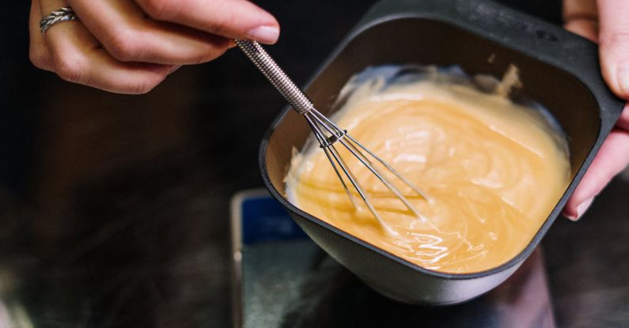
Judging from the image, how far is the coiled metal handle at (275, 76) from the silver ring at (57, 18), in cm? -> 10.9
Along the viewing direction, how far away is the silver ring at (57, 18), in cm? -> 45.9
